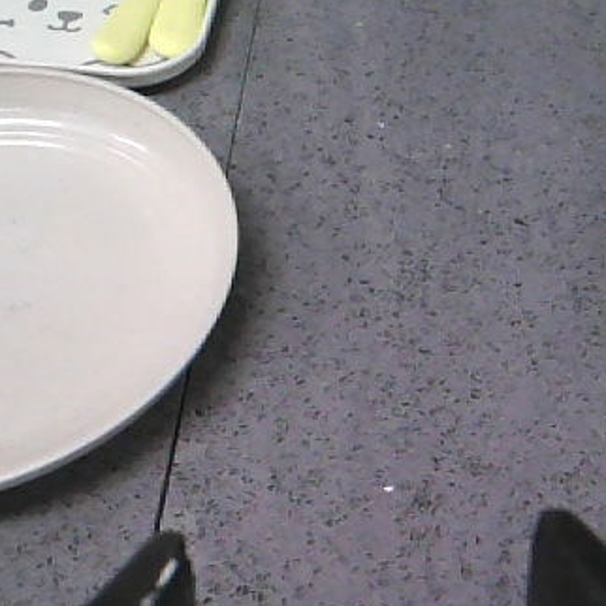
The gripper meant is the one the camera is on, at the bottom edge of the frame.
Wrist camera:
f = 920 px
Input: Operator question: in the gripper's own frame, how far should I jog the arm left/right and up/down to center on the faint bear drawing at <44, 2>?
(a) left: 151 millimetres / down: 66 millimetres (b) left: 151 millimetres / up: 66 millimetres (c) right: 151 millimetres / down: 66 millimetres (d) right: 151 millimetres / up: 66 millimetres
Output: (b) left: 151 millimetres / up: 66 millimetres
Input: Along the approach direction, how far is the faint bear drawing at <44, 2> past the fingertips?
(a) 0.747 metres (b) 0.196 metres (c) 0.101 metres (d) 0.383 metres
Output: (d) 0.383 metres
